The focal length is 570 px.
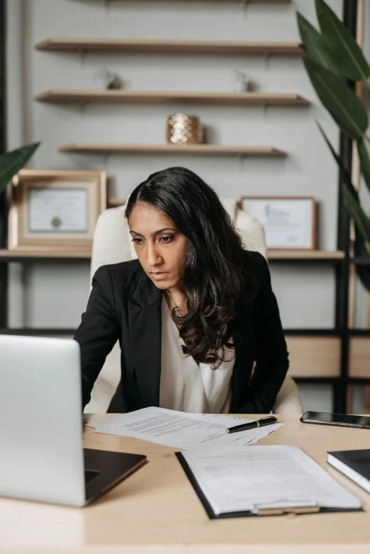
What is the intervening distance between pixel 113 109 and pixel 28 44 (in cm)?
50

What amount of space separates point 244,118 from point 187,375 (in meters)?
1.65

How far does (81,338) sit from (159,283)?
0.78 ft

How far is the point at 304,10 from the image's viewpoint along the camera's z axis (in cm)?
271

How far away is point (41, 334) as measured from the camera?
2652 millimetres

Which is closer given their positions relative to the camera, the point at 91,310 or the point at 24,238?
the point at 91,310

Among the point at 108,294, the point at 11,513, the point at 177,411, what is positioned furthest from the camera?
the point at 108,294

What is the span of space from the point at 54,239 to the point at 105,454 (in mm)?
1924

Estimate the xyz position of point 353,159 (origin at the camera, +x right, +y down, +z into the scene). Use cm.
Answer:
(81, -57, 271)

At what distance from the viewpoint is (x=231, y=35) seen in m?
2.72

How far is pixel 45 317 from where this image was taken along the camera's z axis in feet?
9.21

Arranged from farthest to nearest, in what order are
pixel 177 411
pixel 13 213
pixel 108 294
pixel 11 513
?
pixel 13 213 → pixel 108 294 → pixel 177 411 → pixel 11 513

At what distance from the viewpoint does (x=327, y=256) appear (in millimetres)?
2613

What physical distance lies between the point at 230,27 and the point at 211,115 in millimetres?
428

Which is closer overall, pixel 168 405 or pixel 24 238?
pixel 168 405

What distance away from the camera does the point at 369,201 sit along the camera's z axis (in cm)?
280

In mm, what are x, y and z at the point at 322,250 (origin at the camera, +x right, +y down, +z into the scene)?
(680, -131, 2793)

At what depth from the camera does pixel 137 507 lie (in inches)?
28.6

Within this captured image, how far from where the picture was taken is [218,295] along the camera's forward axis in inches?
57.6

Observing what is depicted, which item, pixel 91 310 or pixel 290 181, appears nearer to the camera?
pixel 91 310

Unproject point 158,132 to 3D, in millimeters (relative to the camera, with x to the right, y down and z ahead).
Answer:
(-129, -701, 2750)

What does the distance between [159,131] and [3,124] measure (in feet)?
2.44

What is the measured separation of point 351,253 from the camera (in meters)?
2.71
